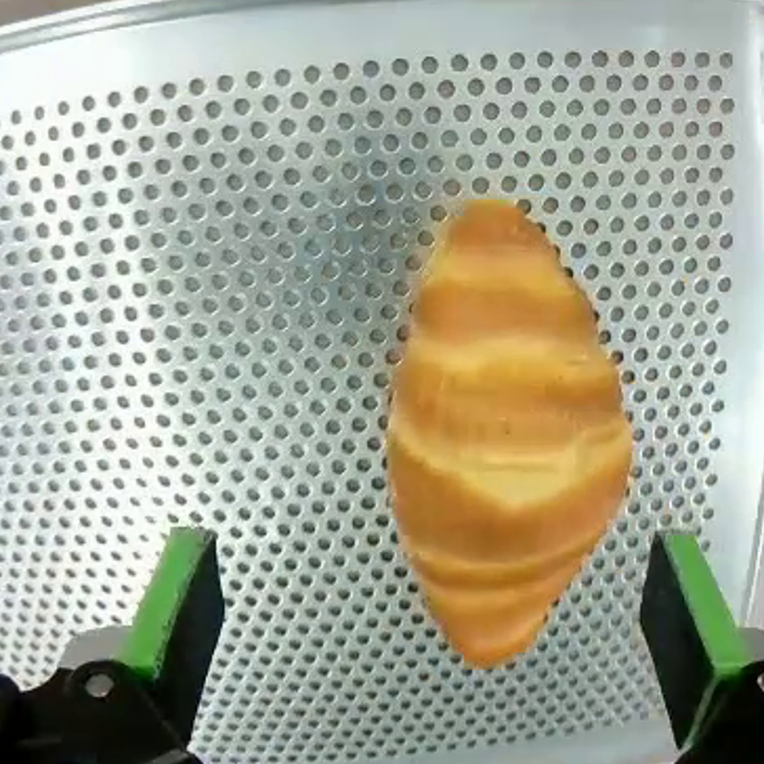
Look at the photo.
If you stood opposite the camera facing the lens, which side is the perforated metal tray @ (91, 259) on, right or left?
A: right
B: left

A

Where, left or right, would the perforated metal tray @ (91, 259) be in a left-right mirrored copy of the picture?
A: left
B: right

B

